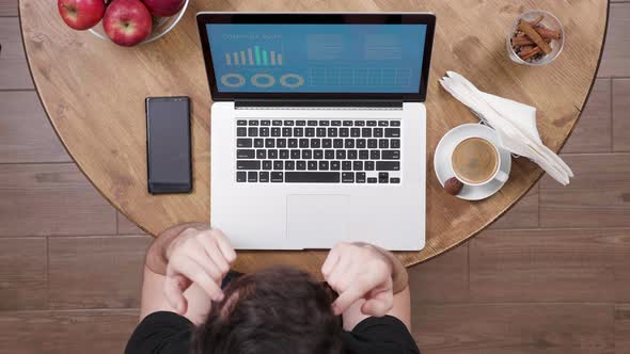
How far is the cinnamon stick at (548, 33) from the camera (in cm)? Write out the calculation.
Edge pixels: (534, 28), (560, 36)
Physical span ≈ 5.0 cm
Apparent span = √((560 - 534)² + (36 - 28)²) = 27 px
Focal length ≈ 600 px
Distance from the camera = focal length × physical span / apparent span = 600 × 5.0 / 27 = 111.1 cm
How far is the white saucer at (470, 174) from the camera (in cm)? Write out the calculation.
Edge pixels: (433, 162), (511, 162)
Physical span ≈ 14.6 cm
Apparent span = 511 - 433 = 78 px
Distance from the camera = focal length × physical span / apparent span = 600 × 14.6 / 78 = 112.3 cm
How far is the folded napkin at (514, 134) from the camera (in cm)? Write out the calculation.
Edge pixels: (453, 71), (568, 184)
Physical span ≈ 29.5 cm
Apparent span = √((568 - 453)² + (184 - 71)²) = 161 px
Distance from the camera = focal length × physical span / apparent span = 600 × 29.5 / 161 = 109.9 cm
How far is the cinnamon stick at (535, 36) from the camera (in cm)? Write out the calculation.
Edge pixels: (520, 21), (551, 51)
Physical span ≈ 7.9 cm
Apparent span = √((551 - 520)² + (51 - 21)²) = 43 px
Distance from the camera = focal length × physical span / apparent span = 600 × 7.9 / 43 = 110.2 cm
